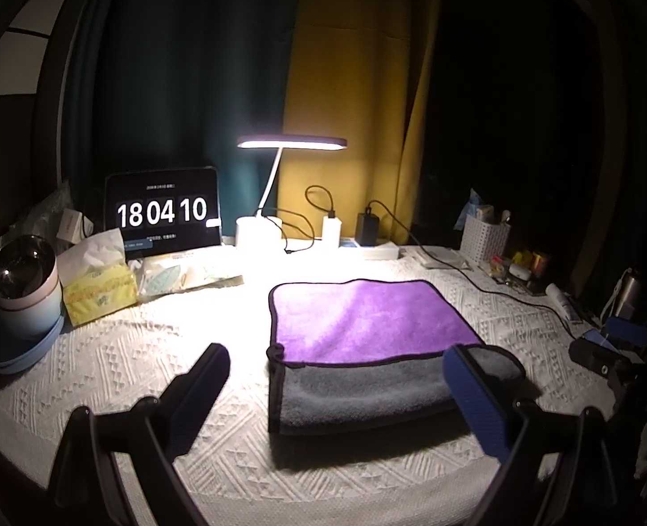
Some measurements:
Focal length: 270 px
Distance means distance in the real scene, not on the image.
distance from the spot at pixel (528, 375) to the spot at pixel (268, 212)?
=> I'd say 586 millimeters.
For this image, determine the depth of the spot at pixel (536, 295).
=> 487 millimeters.
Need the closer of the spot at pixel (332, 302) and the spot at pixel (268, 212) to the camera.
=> The spot at pixel (332, 302) is nearer the lens.
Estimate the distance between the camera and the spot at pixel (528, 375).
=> Approximately 279 millimeters.
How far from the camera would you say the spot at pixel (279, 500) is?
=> Its depth is about 150 millimeters.
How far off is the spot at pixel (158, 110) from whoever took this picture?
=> Estimated at 441 millimeters.
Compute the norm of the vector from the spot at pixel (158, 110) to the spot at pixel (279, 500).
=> Around 671 millimeters.
